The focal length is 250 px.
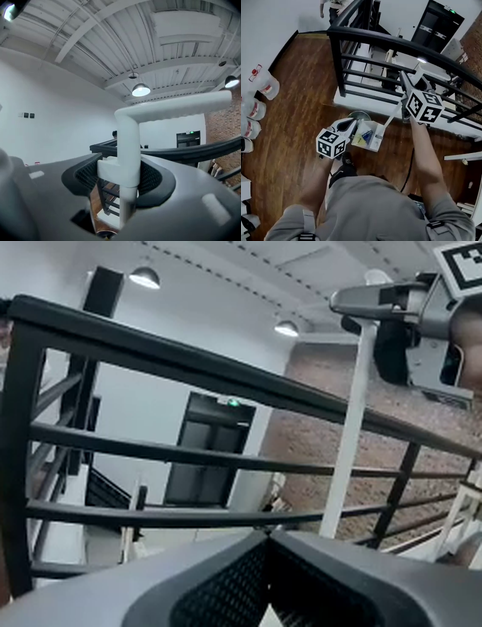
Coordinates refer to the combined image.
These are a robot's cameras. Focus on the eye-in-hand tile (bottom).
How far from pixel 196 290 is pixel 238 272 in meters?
1.072

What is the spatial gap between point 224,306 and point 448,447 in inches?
223.83

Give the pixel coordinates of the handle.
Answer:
(345, 439)

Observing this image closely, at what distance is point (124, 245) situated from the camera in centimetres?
430.7

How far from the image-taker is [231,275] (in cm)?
517.4

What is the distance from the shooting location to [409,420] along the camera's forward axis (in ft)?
12.786

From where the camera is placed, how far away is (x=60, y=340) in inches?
15.98

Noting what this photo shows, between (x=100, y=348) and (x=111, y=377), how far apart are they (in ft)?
17.897

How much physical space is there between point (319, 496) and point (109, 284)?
5.357m

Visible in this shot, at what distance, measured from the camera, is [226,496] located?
794.4 cm

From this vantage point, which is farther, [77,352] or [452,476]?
[452,476]

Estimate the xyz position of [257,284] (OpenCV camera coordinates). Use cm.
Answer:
(31.9, -339.9, 526.9)

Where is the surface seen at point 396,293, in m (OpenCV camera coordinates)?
(0.154, -0.140, 0.206)

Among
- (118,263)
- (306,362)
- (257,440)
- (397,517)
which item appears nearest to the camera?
(397,517)

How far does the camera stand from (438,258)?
0.166 meters

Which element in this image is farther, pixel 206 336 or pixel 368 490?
pixel 206 336

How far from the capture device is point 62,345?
0.411 metres

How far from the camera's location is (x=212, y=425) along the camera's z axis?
6.964 m
